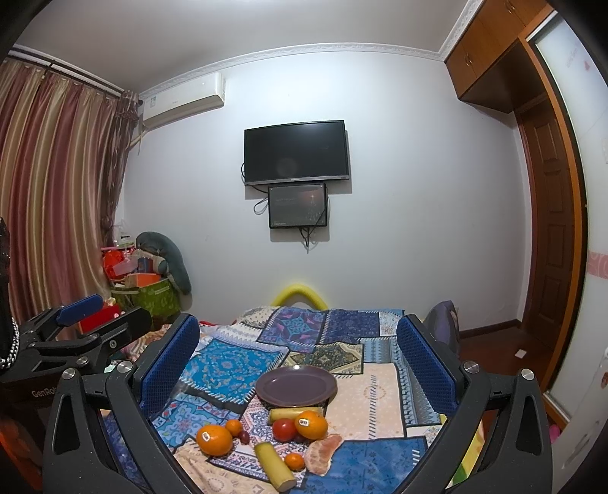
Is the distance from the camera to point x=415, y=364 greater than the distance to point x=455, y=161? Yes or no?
no
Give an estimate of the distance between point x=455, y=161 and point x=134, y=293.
2.56 meters
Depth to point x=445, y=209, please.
1.46 meters
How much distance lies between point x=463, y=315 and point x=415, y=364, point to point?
1.98 meters
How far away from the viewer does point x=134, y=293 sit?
1.36 meters
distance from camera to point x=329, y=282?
1.63 meters
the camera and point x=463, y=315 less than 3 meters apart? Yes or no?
yes
